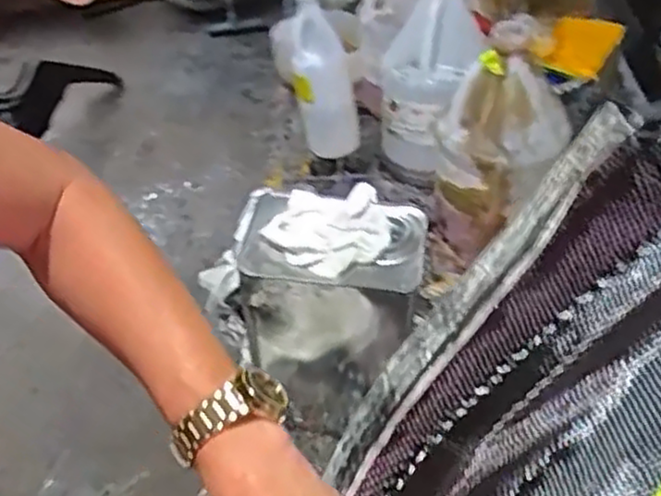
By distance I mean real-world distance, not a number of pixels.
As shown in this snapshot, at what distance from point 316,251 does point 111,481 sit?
118.8cm

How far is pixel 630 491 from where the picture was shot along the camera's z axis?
15.74 inches

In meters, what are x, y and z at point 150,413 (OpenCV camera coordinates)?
(-0.424, 0.389, 1.702)

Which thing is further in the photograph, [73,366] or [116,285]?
[73,366]

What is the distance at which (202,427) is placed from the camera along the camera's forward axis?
39.4 centimetres

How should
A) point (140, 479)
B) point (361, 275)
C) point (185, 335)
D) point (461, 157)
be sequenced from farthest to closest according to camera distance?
1. point (140, 479)
2. point (461, 157)
3. point (361, 275)
4. point (185, 335)

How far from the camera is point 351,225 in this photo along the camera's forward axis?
2.060ft

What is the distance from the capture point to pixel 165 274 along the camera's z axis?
1.482ft

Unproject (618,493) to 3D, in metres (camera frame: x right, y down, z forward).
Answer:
(0.164, 0.140, 0.402)

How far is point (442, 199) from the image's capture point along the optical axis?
90.4cm

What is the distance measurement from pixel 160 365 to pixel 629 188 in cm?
27.8

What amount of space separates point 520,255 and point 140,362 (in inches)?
8.94

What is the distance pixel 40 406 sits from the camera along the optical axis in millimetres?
1680

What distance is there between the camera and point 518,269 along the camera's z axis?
399mm

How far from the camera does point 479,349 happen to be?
1.404ft

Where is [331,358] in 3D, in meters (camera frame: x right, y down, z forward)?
(0.001, 0.125, 0.810)

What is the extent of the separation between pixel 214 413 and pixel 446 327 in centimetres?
14.6

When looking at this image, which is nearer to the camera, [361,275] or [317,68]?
[361,275]

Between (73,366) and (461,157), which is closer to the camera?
(461,157)

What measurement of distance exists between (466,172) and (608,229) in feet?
1.475

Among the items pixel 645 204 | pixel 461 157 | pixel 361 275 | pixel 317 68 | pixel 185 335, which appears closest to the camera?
pixel 645 204

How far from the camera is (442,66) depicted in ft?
3.135

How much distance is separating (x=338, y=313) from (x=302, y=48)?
40.1cm
